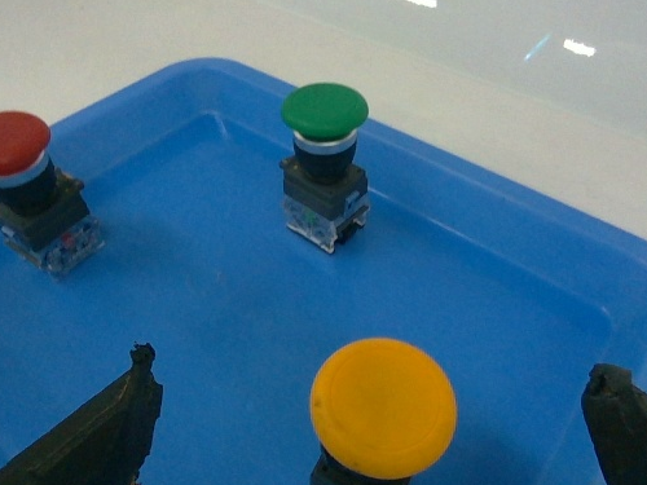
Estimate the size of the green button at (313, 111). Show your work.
Physical span ≈ 3.8 cm
Endpoints: (281, 111), (368, 111)
Apparent span = 368 − 281 = 87 px
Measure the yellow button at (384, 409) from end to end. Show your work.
Physical span ≈ 3.8 cm
Endpoints: (311, 409), (456, 409)
Apparent span = 456 − 311 = 145 px
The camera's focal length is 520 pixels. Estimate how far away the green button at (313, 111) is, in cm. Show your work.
Depth = focal length × physical span / apparent span = 520 × 3.8 / 87 = 22.7 cm
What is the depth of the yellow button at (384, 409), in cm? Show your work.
Depth = focal length × physical span / apparent span = 520 × 3.8 / 145 = 13.6 cm
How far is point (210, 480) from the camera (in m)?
0.192
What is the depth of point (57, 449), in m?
0.074
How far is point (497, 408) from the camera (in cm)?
21.2
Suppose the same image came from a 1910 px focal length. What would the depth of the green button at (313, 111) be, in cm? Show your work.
Depth = focal length × physical span / apparent span = 1910 × 3.8 / 87 = 83.4 cm
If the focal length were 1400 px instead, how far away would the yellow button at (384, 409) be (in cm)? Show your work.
Depth = focal length × physical span / apparent span = 1400 × 3.8 / 145 = 36.7 cm
